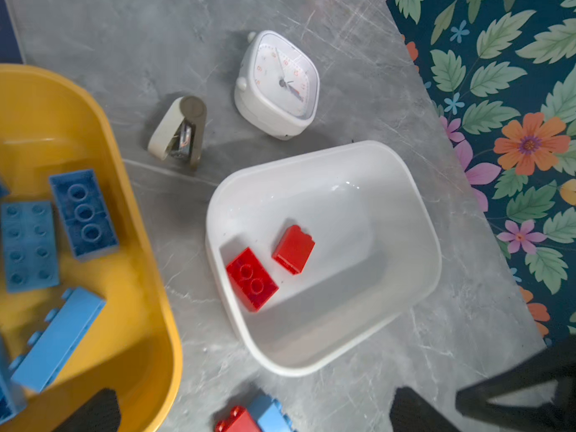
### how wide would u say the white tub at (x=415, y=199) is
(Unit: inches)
6.5 in

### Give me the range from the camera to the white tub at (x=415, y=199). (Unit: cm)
31.3 cm

